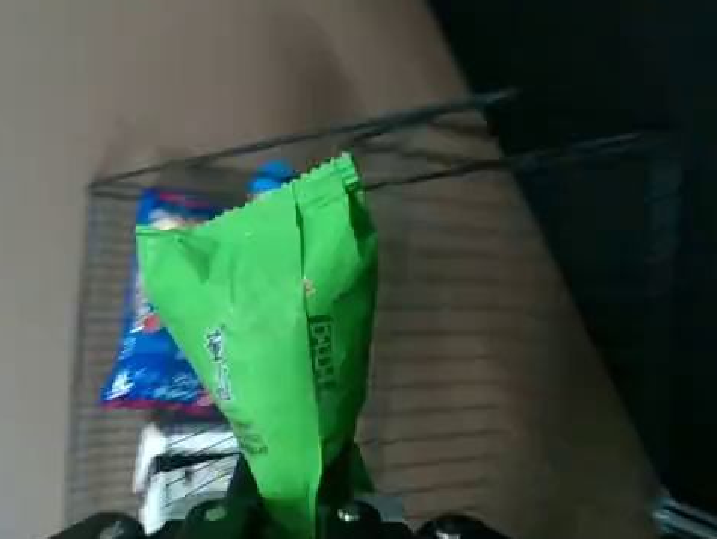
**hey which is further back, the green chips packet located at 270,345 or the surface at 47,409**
The surface at 47,409.

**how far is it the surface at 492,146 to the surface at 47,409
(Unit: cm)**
59.1 cm.

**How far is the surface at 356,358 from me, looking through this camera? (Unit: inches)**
4.8 in.

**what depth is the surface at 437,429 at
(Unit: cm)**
72.6 cm.

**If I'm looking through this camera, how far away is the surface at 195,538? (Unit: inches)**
4.0 in.

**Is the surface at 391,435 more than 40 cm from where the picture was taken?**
Yes.

